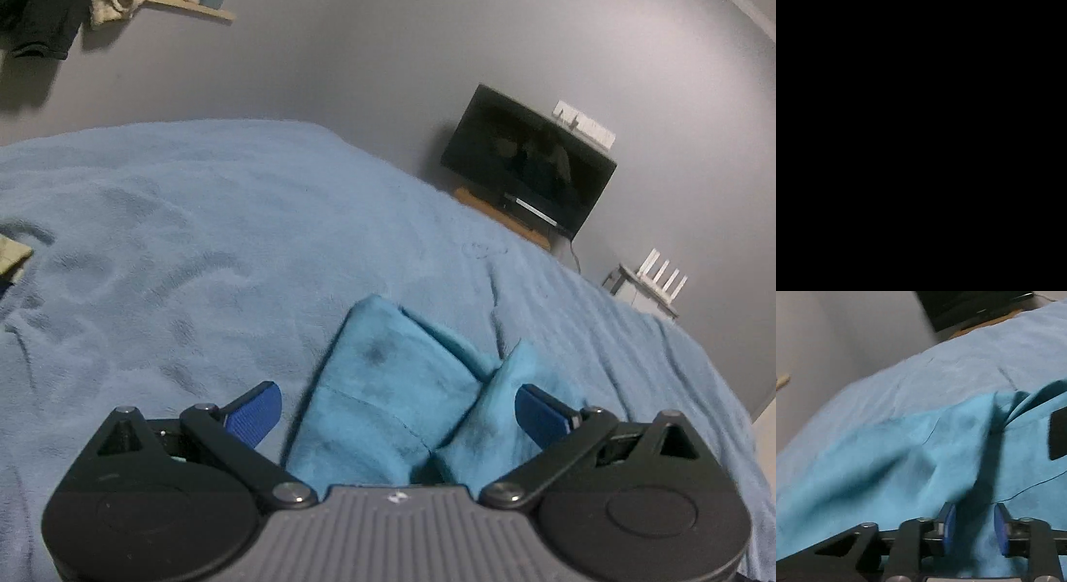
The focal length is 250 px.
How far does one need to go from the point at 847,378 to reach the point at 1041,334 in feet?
7.31

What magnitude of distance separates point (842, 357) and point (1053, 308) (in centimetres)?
220.4

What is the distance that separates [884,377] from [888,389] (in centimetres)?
22.5

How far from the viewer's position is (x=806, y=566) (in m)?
0.06

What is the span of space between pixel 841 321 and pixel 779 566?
2.63m

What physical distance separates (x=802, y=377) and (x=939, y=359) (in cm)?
178.6

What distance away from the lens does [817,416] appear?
1193 mm

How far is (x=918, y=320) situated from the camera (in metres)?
1.96

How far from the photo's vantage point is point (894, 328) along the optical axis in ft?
6.89

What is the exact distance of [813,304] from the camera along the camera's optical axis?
7.192 feet

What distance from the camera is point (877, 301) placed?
2.01 metres

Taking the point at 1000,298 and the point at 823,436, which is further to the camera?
the point at 1000,298

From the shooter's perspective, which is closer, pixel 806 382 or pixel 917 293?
pixel 917 293

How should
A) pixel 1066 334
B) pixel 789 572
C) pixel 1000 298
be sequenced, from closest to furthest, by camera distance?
pixel 789 572
pixel 1066 334
pixel 1000 298

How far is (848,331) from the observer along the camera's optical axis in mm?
2314

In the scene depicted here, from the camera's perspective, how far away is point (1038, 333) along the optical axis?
561 mm

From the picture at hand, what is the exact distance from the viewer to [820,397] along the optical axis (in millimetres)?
2245

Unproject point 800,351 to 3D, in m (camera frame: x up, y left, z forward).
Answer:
(0.784, 1.167, 2.108)

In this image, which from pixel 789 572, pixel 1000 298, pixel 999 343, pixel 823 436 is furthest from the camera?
pixel 1000 298

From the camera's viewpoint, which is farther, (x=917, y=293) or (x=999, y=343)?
(x=917, y=293)

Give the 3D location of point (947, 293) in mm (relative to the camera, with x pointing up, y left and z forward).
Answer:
(1003, -139, 1579)

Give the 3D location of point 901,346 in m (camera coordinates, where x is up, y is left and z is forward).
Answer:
(0.793, 0.199, 2.176)

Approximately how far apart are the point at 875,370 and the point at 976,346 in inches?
74.25
